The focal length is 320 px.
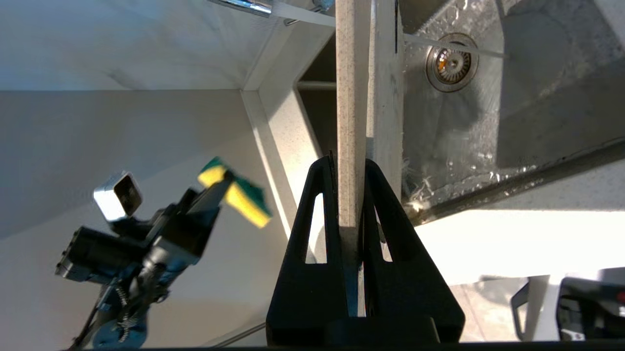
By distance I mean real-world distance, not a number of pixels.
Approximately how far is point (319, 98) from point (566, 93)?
504 mm

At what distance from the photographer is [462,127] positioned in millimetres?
651

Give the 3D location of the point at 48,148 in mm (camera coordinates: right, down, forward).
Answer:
(-540, -58, 625)

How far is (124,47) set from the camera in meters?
0.656

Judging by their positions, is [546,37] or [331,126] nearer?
[546,37]

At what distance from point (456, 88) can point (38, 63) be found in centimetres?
83.1

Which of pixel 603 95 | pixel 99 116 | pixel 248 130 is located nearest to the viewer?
pixel 603 95

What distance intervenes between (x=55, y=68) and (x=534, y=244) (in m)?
0.878

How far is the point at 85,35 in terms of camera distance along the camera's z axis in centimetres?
59.9

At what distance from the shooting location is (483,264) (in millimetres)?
424

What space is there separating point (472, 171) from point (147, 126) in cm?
75.7

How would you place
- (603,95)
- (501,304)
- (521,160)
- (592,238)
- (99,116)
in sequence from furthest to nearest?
(501,304) → (99,116) → (521,160) → (603,95) → (592,238)

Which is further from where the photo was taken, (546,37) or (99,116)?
(99,116)

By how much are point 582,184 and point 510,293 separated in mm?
1005

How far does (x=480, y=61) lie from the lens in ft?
1.952

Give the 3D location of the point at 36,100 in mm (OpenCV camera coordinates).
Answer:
(-586, -162, 648)

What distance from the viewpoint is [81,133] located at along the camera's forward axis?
673mm

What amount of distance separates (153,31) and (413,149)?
63.2 centimetres

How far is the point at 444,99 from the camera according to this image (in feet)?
2.218

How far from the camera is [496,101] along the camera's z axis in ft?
1.921

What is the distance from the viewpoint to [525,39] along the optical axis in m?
0.525

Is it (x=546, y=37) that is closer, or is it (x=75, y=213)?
(x=546, y=37)

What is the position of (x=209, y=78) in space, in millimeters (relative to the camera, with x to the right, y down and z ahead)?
(-296, -275, 869)
